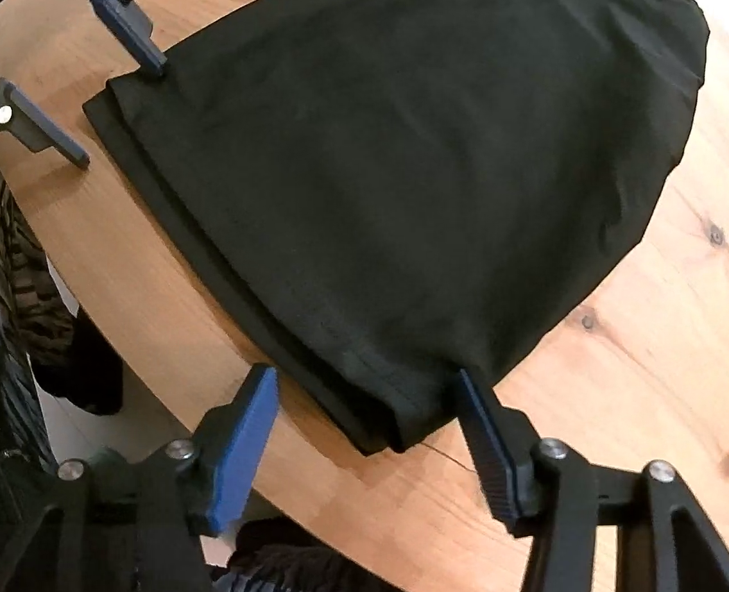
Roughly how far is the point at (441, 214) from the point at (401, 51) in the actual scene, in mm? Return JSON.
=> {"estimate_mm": 85}
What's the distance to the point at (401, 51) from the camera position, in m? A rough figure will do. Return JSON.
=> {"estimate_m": 0.16}
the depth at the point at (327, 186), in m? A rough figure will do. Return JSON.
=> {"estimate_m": 0.15}
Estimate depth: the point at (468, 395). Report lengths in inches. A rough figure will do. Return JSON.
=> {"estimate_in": 4}
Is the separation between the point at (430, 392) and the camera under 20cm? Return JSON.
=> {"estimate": true}
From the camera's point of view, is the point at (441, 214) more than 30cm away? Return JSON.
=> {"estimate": false}
